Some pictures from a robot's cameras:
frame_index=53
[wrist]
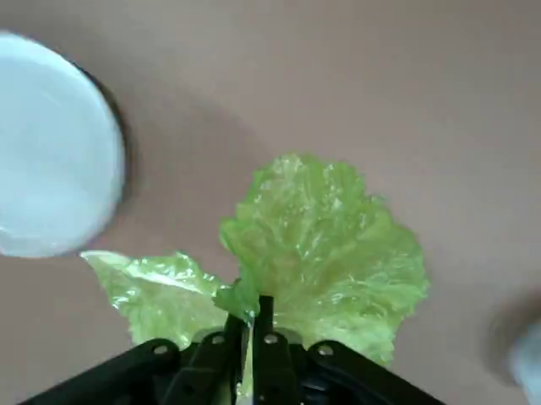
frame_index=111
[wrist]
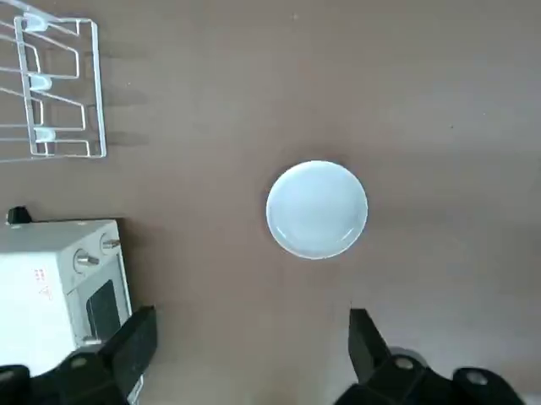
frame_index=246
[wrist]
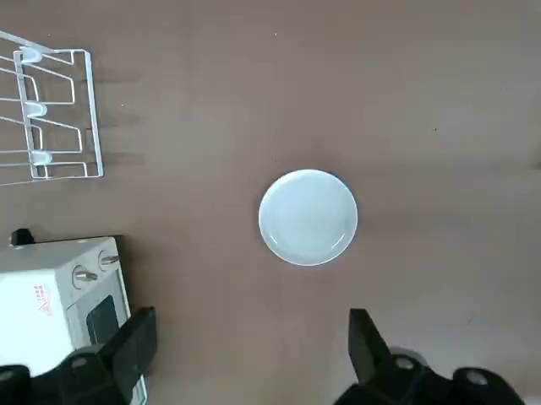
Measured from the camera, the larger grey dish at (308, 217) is 630 mm away.
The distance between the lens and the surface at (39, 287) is 455 mm.
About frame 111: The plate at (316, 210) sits 616 mm from the camera.
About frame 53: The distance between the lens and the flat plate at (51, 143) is 286 mm.
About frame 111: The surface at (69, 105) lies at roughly 588 mm from the camera.
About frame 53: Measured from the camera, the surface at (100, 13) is 269 mm away.
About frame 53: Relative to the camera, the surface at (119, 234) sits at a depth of 310 mm.
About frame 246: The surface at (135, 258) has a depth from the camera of 662 mm.
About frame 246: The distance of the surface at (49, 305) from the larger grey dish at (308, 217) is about 437 mm.
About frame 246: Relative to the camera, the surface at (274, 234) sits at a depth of 634 mm.
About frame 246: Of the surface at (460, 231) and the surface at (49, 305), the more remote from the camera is the surface at (460, 231).
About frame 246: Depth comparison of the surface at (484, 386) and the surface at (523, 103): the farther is the surface at (523, 103).
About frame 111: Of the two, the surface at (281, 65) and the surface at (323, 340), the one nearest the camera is the surface at (281, 65).
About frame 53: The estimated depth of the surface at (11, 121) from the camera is 281 mm.
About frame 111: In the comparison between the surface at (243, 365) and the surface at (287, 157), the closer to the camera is the surface at (287, 157).
